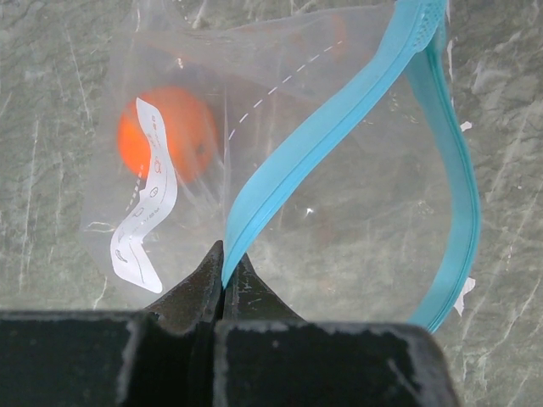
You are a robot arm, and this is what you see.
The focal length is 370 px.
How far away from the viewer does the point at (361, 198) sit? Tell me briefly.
The camera sees the point at (361, 198) at a depth of 30.6 cm.

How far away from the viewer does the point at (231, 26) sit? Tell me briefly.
The camera sees the point at (231, 26) at a depth of 29.9 cm.

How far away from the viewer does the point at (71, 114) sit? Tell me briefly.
The camera sees the point at (71, 114) at a depth of 34.0 cm.

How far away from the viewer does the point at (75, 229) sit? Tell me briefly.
The camera sees the point at (75, 229) at a depth of 36.4 cm.

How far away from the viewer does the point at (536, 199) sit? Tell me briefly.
The camera sees the point at (536, 199) at a depth of 28.3 cm.

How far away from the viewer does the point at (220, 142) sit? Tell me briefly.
The camera sees the point at (220, 142) at a depth of 31.6 cm.

